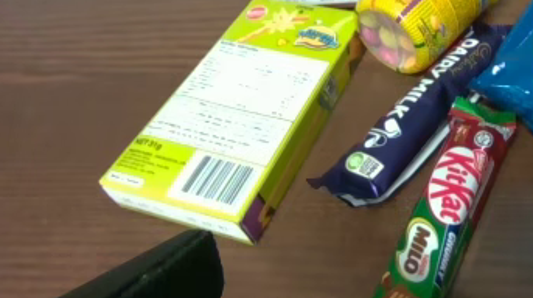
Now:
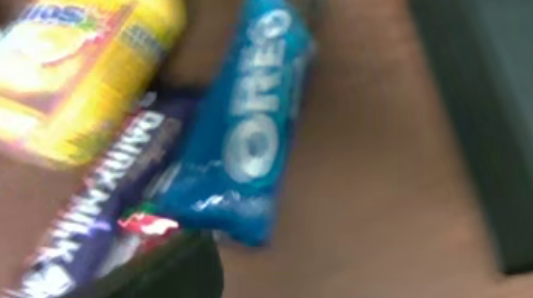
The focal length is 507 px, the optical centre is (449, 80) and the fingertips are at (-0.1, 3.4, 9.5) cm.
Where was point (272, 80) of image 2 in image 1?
out of view
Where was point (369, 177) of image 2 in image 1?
out of view
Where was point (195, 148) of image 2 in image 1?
[507, 46]
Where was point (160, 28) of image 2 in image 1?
out of view
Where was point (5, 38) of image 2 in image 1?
out of view
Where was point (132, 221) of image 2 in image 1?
[453, 112]
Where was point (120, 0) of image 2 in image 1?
out of view
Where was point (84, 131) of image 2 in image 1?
[428, 23]
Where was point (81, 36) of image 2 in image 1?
out of view
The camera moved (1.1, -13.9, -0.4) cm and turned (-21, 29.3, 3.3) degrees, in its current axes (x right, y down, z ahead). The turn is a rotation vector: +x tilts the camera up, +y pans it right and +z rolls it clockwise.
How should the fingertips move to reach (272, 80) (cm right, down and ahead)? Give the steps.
Match in image 1: out of view, so can't triangulate
Depth by eye ≈ 25.1 cm
Right of the camera = (x - centre x) × depth / focal length = (272 - 449) × 25.1 / 507 = -8.8 cm
Down from the camera = (y - centre y) × depth / focal length = (80 - 80) × 25.1 / 507 = 0.0 cm
From the fingertips = (right, down, depth) - fingertips = (-8.8, 0.0, 25.1) - (-0.1, 3.4, 9.5) = (-8.7, -3.4, 15.6) cm
Between the fingers? no
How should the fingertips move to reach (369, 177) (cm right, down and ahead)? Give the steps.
Match in image 1: out of view, so can't triangulate
Depth by eye ≈ 28.7 cm
Right of the camera = (x - centre x) × depth / focal length = (369 - 449) × 28.7 / 507 = -4.5 cm
Down from the camera = (y - centre y) × depth / focal length = (177 - 80) × 28.7 / 507 = 5.5 cm
From the fingertips = (right, down, depth) - fingertips = (-4.5, 5.5, 28.7) - (-0.1, 3.4, 9.5) = (-4.4, 2.1, 19.2) cm
Between the fingers? no
